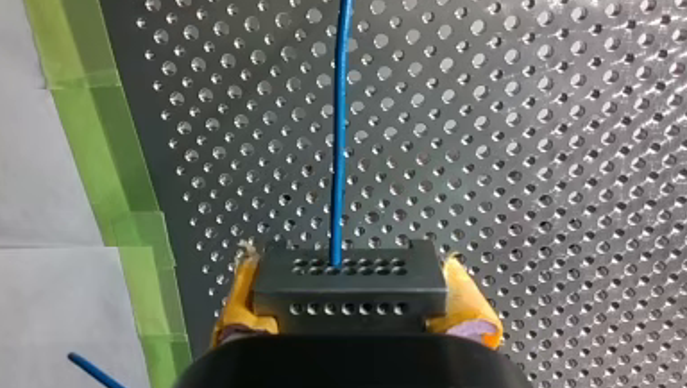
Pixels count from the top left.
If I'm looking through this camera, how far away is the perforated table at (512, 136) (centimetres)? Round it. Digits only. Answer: 36
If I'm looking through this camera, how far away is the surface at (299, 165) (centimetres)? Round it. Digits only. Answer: 38
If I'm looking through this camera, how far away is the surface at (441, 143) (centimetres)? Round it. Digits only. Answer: 37
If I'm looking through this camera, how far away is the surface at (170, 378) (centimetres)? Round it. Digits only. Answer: 45
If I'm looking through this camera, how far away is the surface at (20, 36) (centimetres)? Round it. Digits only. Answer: 36
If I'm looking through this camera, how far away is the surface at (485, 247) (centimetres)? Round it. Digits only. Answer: 39
